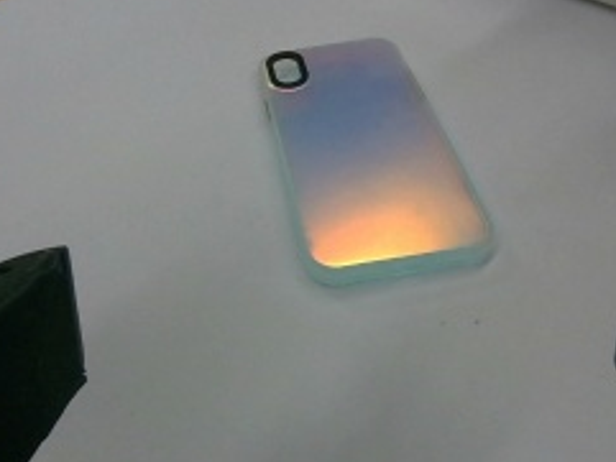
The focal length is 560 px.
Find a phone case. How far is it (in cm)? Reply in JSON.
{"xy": [389, 213], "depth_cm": 22.9}
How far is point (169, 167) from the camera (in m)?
0.25
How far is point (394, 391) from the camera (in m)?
0.18
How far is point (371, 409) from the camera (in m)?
0.18
